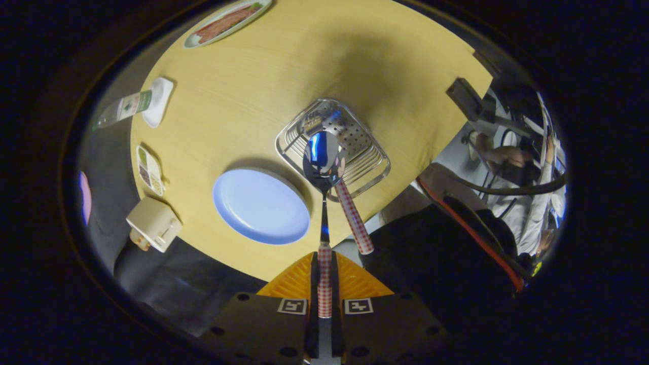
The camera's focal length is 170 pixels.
(1) Say the depth of the spot at (395,165).
Solution: 25.3 centimeters
(2) From where this photo was taken, how far away is the spot at (212,131)?
Solution: 22.4 centimeters
(3) Checking: how far is the spot at (331,123) from my camera right now?
Solution: 21.8 centimeters
(4) how far away is the spot at (236,182) from the camera in this shot
Solution: 27.5 centimeters
